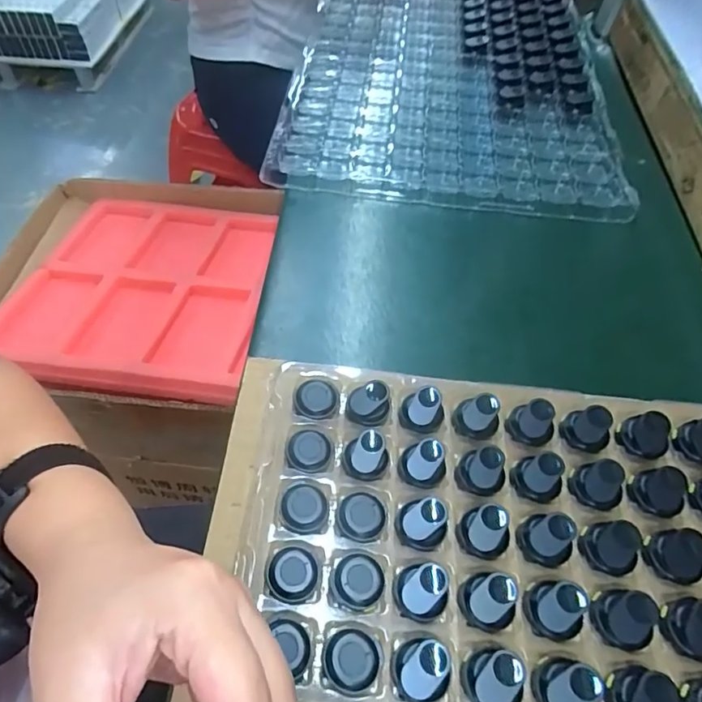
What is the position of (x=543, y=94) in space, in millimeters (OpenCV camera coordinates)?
(212, -286, 579)

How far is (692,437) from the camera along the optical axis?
344 millimetres

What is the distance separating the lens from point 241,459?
328mm

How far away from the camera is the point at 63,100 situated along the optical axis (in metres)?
1.915

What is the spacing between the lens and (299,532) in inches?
11.62

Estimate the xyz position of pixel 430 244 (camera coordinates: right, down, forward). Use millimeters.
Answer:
(70, -96, 460)

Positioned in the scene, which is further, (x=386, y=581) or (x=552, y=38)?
(x=552, y=38)

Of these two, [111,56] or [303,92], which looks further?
[111,56]

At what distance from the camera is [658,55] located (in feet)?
1.771

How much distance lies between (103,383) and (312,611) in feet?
1.411

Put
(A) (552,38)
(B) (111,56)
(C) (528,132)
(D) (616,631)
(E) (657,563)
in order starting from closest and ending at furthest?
(D) (616,631) < (E) (657,563) < (C) (528,132) < (A) (552,38) < (B) (111,56)

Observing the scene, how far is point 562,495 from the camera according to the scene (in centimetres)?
32.3

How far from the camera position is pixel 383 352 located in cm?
38.6

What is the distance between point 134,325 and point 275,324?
334 millimetres

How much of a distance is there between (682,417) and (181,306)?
0.561 meters

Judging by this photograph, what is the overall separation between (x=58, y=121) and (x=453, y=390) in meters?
2.061

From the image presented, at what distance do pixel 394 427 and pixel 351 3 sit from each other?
2.090 feet

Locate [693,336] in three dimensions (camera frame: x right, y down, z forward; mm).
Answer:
(271, -12, 425)

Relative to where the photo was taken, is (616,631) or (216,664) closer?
(216,664)

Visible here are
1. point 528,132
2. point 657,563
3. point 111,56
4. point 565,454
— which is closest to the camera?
point 657,563

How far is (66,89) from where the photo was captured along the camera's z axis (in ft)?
6.220

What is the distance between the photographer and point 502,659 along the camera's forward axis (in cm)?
26.0

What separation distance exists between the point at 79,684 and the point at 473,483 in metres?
0.235
